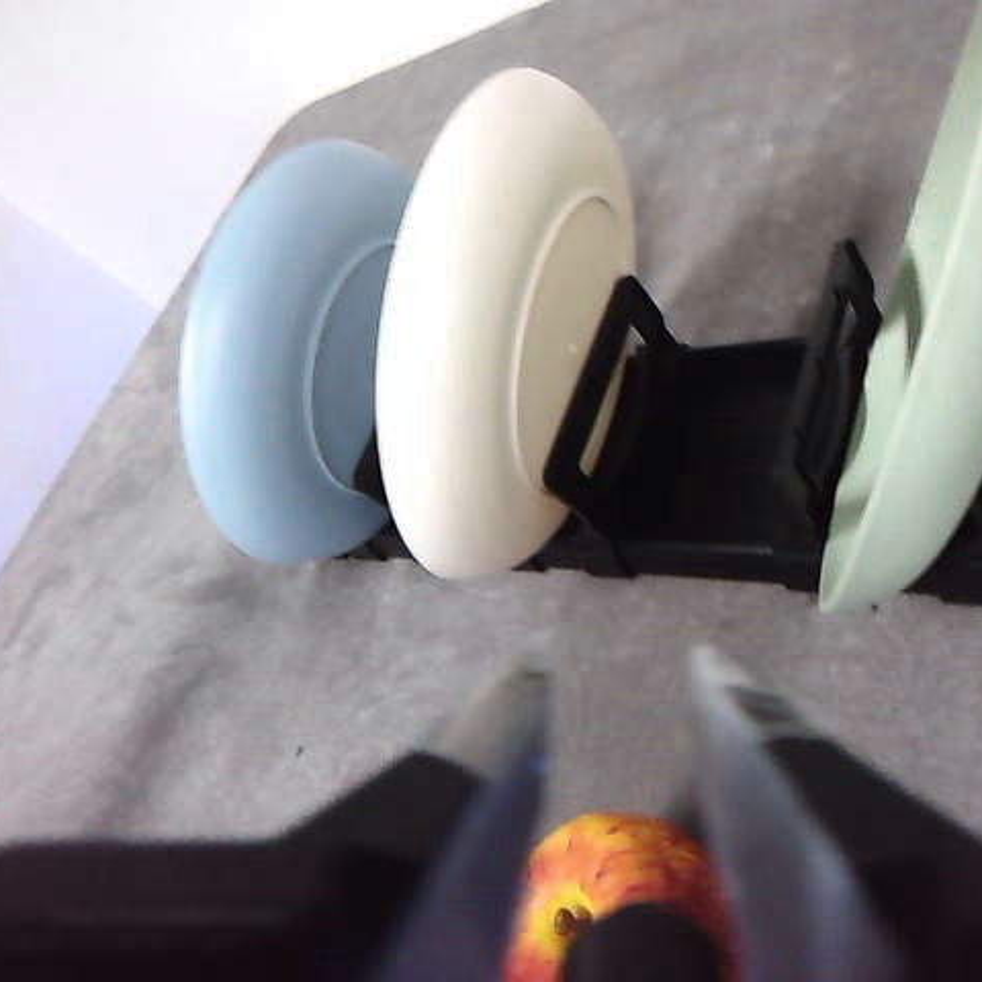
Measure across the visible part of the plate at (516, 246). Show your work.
Physical size ≈ 18.1 cm
Opposite edges: (430, 568), (561, 82)
Size in the image = √((561 − 430)² + (568 − 82)²) = 503 px
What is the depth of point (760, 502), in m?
0.39
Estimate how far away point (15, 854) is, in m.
0.06
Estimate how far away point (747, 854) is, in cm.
10.1
